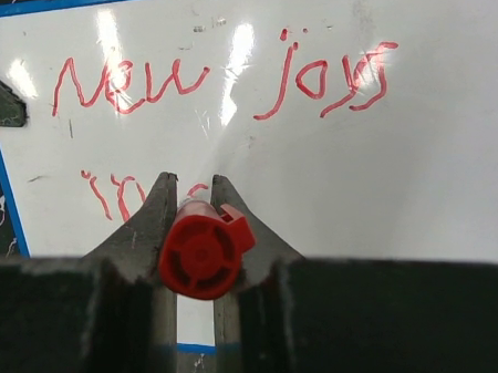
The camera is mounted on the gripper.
**Question:** If you measured from the camera, would the red marker or the whiteboard be closer?
**Answer:** The red marker, I think.

**Question:** Width of the red marker please.
**Answer:** Just about 15 mm.

